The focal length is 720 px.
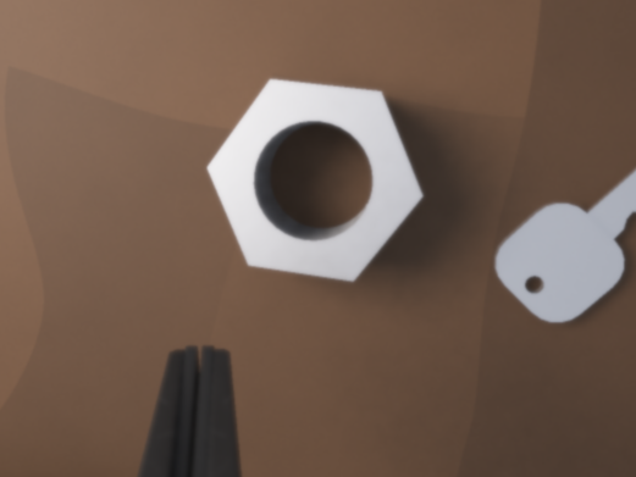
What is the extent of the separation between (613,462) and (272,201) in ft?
0.322

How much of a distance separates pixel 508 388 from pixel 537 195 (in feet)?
0.147

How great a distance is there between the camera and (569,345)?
0.550 feet

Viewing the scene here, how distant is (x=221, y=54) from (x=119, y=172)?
38mm

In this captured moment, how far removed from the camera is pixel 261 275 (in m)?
0.173

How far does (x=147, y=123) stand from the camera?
0.170 m

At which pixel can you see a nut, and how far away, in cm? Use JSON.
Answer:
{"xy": [258, 200], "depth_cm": 15.1}

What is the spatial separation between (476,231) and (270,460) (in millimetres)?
75

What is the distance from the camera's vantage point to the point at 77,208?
17.5 centimetres

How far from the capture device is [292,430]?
17.7 centimetres

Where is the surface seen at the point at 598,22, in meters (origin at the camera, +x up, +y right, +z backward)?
(0.045, 0.058, -0.158)

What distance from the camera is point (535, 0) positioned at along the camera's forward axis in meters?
0.158

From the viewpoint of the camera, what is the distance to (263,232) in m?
0.150

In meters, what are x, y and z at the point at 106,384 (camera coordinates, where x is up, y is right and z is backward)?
(-0.038, -0.054, -0.181)

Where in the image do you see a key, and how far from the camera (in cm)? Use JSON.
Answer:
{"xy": [578, 244], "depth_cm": 16.1}

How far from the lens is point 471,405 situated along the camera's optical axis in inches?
6.76
